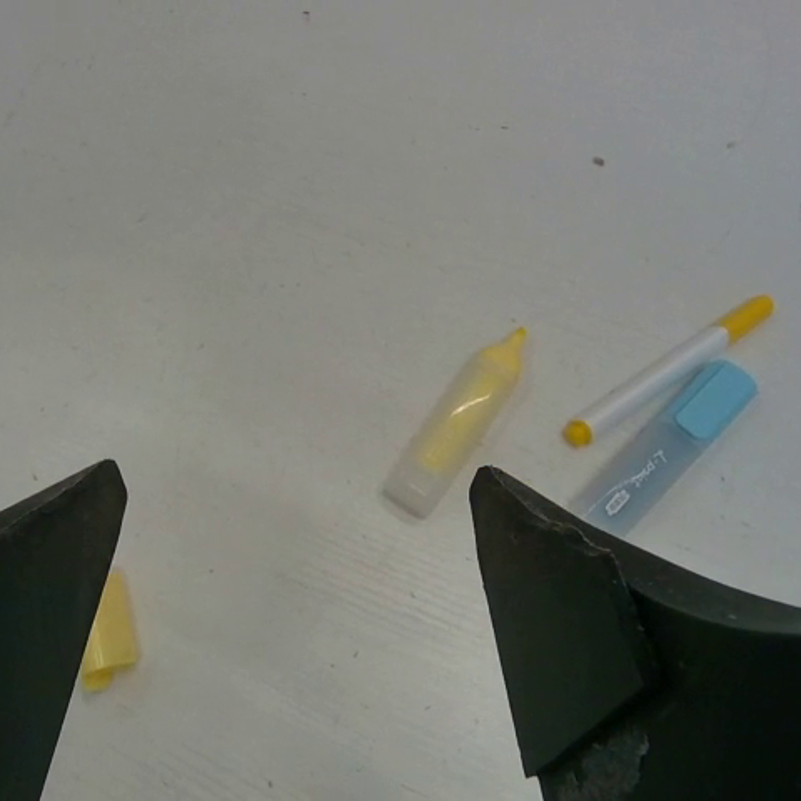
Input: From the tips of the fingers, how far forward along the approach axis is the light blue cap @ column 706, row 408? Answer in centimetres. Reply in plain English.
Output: Along the tool axis, the light blue cap @ column 706, row 408 sits beyond the tool tip by 10.0 centimetres.
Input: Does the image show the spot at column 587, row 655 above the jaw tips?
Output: No.
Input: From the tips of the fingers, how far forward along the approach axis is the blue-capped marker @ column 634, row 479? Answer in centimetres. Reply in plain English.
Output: Along the tool axis, the blue-capped marker @ column 634, row 479 sits beyond the tool tip by 7.1 centimetres.
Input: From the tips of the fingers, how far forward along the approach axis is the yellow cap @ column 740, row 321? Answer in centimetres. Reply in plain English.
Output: Along the tool axis, the yellow cap @ column 740, row 321 sits beyond the tool tip by 14.7 centimetres.
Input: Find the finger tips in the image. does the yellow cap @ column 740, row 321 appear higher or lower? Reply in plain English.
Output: The yellow cap @ column 740, row 321 is higher in the image.
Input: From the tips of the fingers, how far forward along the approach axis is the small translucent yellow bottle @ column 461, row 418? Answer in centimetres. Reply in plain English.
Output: Along the tool axis, the small translucent yellow bottle @ column 461, row 418 sits beyond the tool tip by 10.1 centimetres.
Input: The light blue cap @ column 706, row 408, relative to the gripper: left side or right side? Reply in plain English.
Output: With respect to the fingers, the light blue cap @ column 706, row 408 is located on the right.
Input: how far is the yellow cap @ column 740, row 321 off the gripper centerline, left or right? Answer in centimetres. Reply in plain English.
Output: Seen from the wrist camera, the yellow cap @ column 740, row 321 is offset from the fingertips by 20.4 centimetres to the right.
